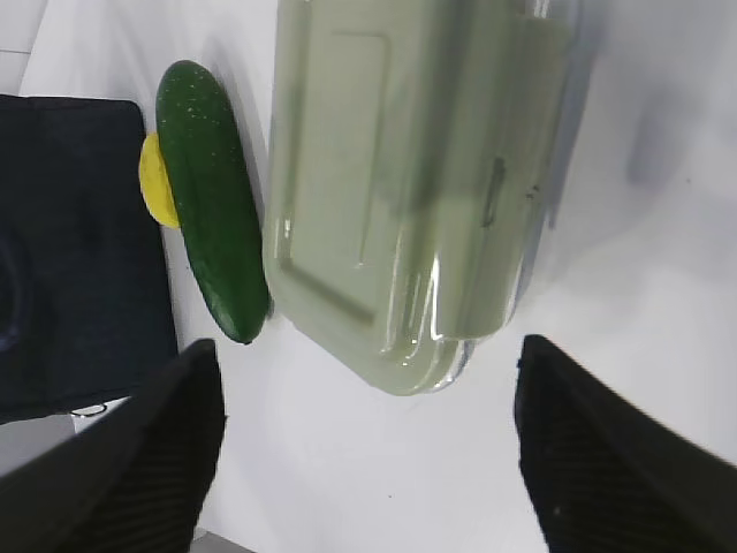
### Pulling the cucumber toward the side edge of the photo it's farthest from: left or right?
right

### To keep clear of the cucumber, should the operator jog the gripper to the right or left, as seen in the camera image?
right

